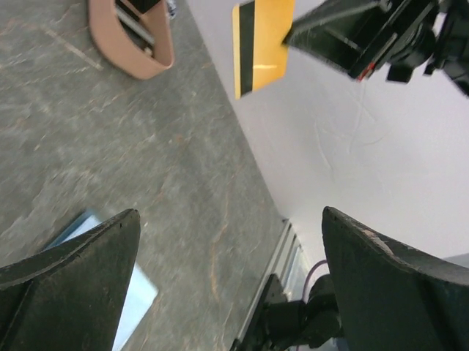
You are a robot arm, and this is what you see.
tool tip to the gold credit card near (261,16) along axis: 14.8 centimeters.
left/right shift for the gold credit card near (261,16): Right: 2.3 centimeters.
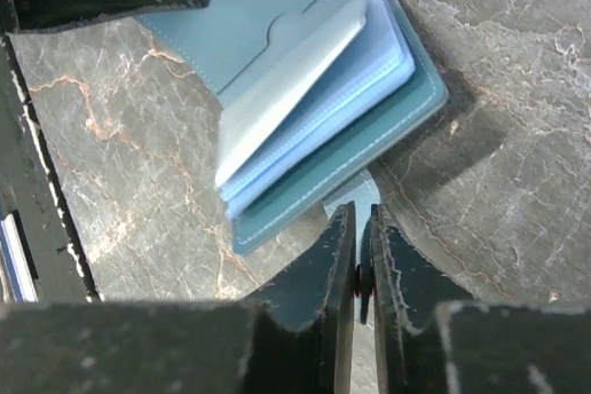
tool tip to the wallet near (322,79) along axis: 5.7 centimeters.
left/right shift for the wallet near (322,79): Left: 1.6 centimeters.
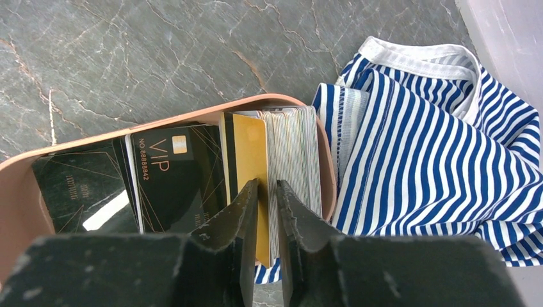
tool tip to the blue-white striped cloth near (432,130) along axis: 6.1 centimeters.
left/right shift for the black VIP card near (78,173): Left: 11.1 centimeters.
